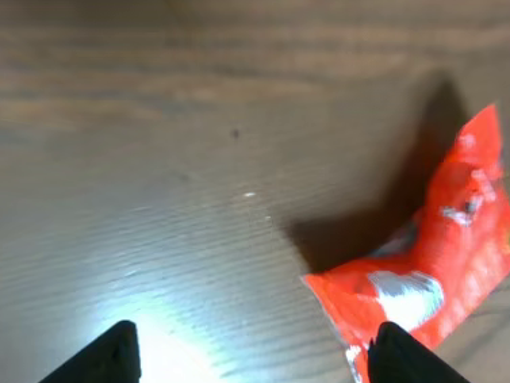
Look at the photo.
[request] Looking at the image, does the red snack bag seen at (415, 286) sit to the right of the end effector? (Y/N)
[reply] Y
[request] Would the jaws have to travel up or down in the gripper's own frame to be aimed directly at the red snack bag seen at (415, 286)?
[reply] down
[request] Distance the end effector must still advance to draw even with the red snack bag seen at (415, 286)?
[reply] 11.3 cm
